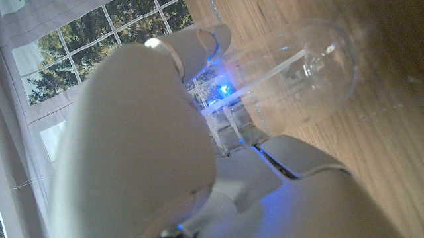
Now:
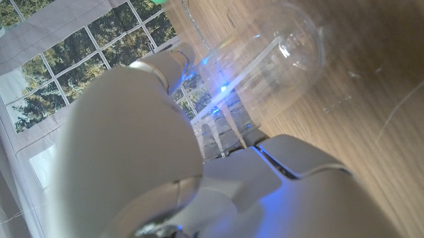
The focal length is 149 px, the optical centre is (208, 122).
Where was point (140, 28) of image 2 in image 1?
[157, 12]
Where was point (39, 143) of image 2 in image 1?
[50, 118]
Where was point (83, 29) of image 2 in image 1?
[100, 8]
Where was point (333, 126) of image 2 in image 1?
[369, 136]
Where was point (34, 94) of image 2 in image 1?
[49, 69]
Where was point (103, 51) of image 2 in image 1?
[118, 33]
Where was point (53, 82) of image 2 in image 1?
[67, 59]
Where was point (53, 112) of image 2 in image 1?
[65, 88]
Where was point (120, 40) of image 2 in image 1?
[136, 23]
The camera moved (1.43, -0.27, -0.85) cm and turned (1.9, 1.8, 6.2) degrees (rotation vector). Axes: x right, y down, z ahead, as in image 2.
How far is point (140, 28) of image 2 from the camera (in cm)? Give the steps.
Same point in image 1: (157, 12)
Lens distortion: small, but non-square pixels can throw off triangulation
Depth ≈ 60.7 cm
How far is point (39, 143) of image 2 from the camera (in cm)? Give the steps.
Same point in image 1: (50, 118)
Lens distortion: small
With the camera's turn undone = (50, 118) rotated by (-1.9, -1.8, -6.2) degrees = (40, 141)
Disparity in y = 141 - 143 = -2 px, too small to triangulate
Depth ≈ 55.1 cm
